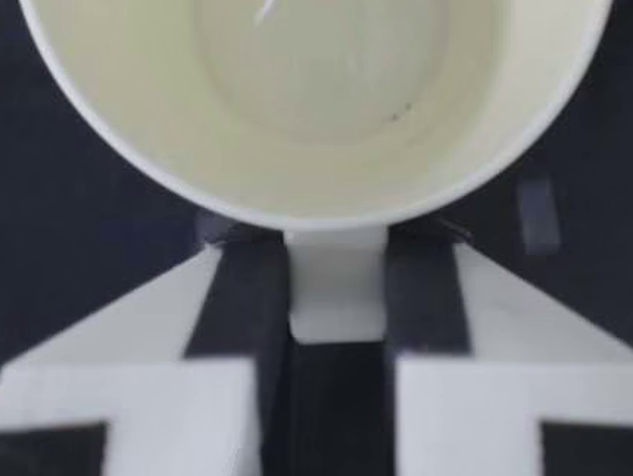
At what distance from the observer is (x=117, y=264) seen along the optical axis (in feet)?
0.86

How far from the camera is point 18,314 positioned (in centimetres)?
26.2

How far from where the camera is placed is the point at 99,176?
0.26 m

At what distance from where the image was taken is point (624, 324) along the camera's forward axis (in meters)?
0.26

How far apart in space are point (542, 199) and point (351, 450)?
87 mm

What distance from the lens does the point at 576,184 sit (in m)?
0.26

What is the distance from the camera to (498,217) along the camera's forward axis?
0.26 m

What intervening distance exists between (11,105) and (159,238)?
0.187 feet

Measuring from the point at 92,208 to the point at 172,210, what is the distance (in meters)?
0.02

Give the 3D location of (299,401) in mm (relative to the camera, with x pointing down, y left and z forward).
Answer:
(45, 5, 258)

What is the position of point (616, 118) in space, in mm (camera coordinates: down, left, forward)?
(-33, -84, 262)

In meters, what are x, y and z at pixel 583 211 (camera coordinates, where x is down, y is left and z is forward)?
(-0.007, -0.074, 0.260)

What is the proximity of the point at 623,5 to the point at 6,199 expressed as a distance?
0.18m

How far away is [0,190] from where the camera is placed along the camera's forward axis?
0.26 metres

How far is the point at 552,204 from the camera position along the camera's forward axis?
10.25 inches

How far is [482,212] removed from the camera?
26.1 cm

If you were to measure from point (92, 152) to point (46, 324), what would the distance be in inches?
1.96
